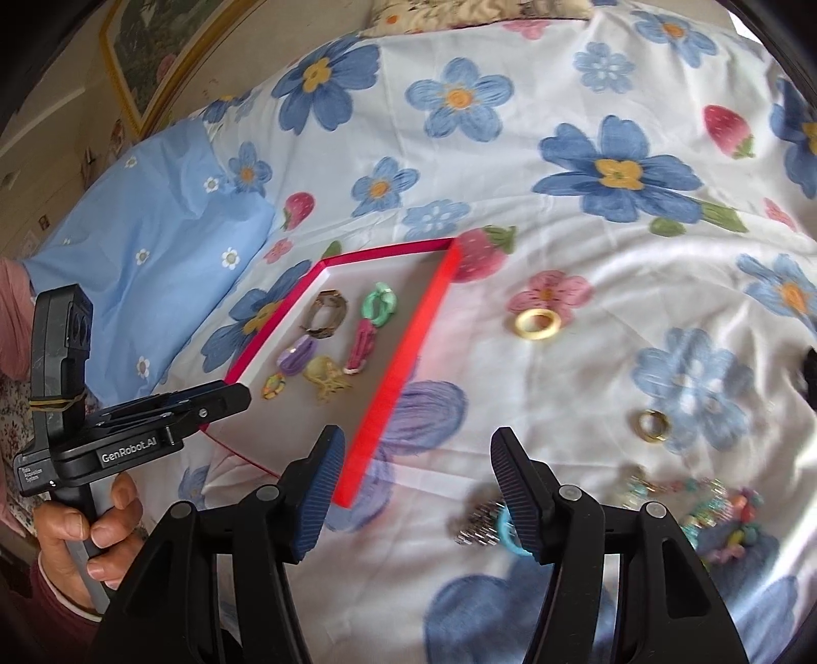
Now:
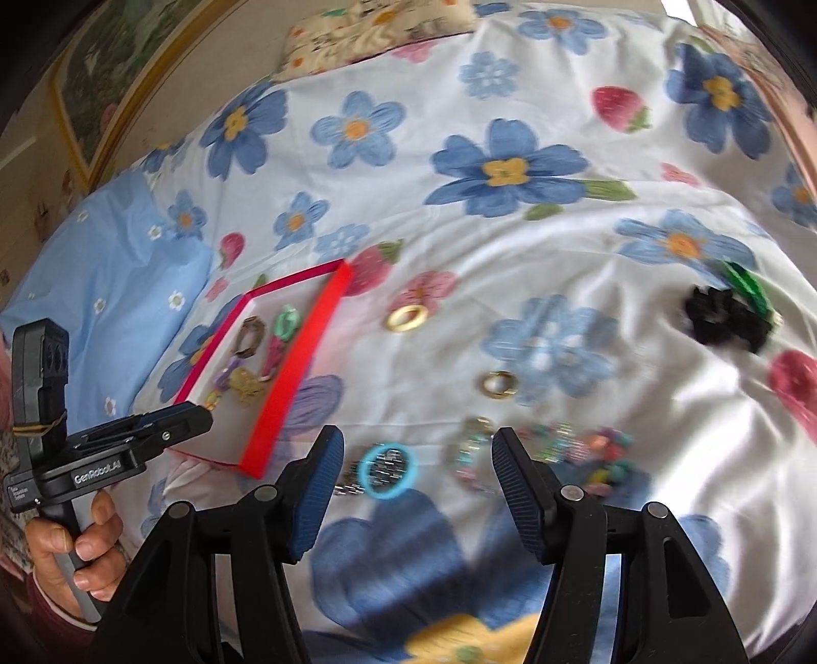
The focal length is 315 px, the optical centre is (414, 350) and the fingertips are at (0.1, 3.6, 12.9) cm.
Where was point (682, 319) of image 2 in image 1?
[799, 380]
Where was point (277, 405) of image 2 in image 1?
[377, 413]
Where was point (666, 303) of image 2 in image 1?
[787, 359]
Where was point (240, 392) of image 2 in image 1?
[320, 386]
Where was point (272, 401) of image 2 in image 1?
[374, 410]
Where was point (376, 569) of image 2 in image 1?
[517, 638]
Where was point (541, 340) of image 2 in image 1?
[688, 380]
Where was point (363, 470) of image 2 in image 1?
[504, 518]
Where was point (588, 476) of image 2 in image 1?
[729, 536]
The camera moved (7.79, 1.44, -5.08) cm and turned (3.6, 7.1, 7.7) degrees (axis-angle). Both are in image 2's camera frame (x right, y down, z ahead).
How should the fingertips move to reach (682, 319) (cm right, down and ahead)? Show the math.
Match in image 1: (799, 380)
Lens distortion: too large to triangulate
Estimated depth ≈ 18.1 cm
Right of the camera ≈ 21.3 cm
Down from the camera ≈ -2.4 cm
Offset = (right, down, depth) - fingertips = (21.3, -2.4, 18.1) - (0.1, 3.6, 12.9) = (21.2, -6.0, 5.2) cm
Between the fingers? no
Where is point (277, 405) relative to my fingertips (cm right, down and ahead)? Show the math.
Match in image 1: (377, 413)
Lens distortion: too large to triangulate
Estimated depth ≈ 25.9 cm
Right of the camera ≈ -12.2 cm
Down from the camera ≈ 5.0 cm
Offset = (right, down, depth) - fingertips = (-12.2, 5.0, 25.9) - (0.1, 3.6, 12.9) = (-12.3, 1.4, 13.0) cm
Between the fingers? no
